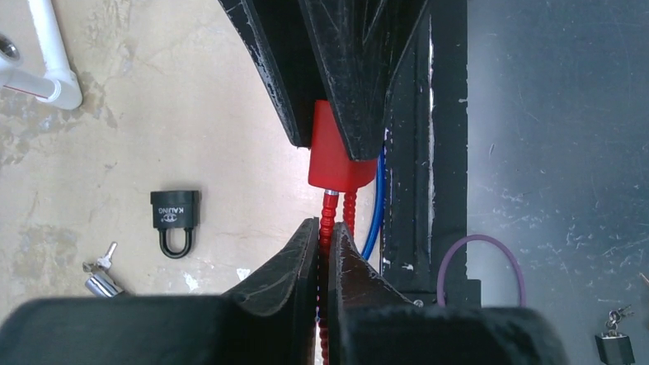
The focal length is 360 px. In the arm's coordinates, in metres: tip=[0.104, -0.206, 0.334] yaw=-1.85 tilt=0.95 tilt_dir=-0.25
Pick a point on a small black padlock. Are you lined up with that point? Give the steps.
Small black padlock: pixel (176, 203)
Going straight down, the gripper lands at: (347, 215)
Gap right in the picture: about -0.216 m
Gap up in the picture: about 0.014 m
Picture right, in the arm's axes = (cos(yaw), sin(yaw)) = (cos(-1.85), sin(-1.85)) = (-0.276, -0.961)
Picture up, in the arm's axes = (-sin(yaw), cos(yaw)) = (0.961, -0.276)
Move = gap right * picture right + gap up * picture up = -0.216 * (-0.276, -0.961) + 0.014 * (0.961, -0.276) = (0.073, 0.204) m
New position = tip + move = (0.104, -0.206) + (0.073, 0.204) = (0.177, -0.002) m
Distance to move = sqrt(0.073^2 + 0.204^2) = 0.217 m
Lined up (within 0.02 m)? 0.217 >= 0.02, so no
